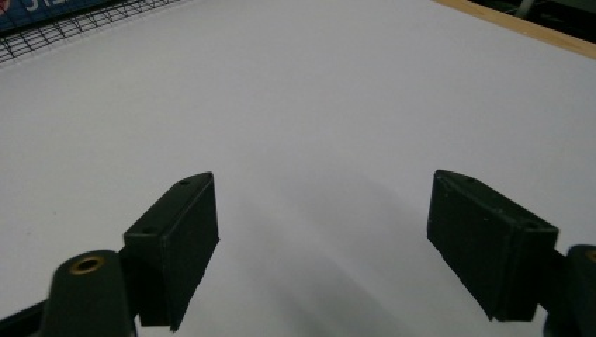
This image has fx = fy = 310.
> Looking at this photo, would you say the spot at pixel column 539, row 90 is nearer to the camera than the spot at pixel column 137, row 232?
No.
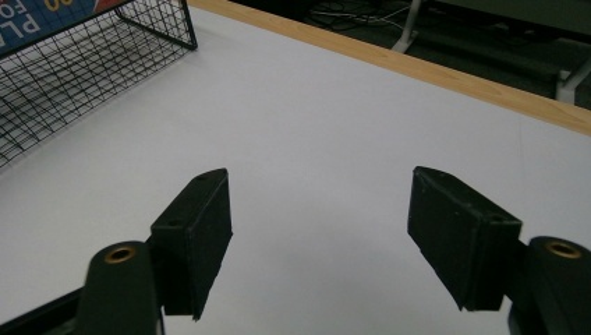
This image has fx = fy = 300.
> Looking at this photo, would you say the spot at pixel column 43, row 34 is nearer to the camera than the spot at pixel column 517, row 306?
No.
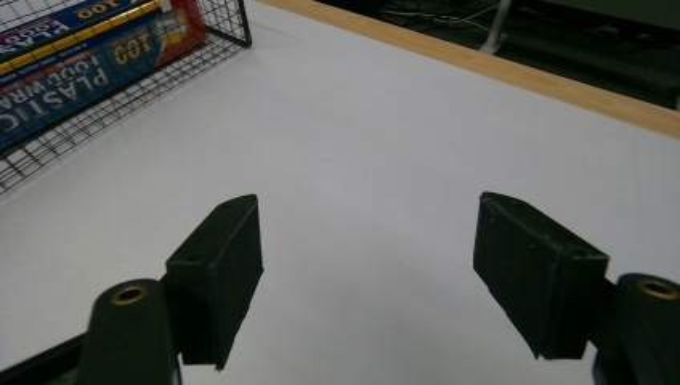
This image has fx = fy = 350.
> Looking at this photo, would you say the spot at pixel column 675, row 243 is nearer to the camera than the spot at pixel column 278, row 315?
No.
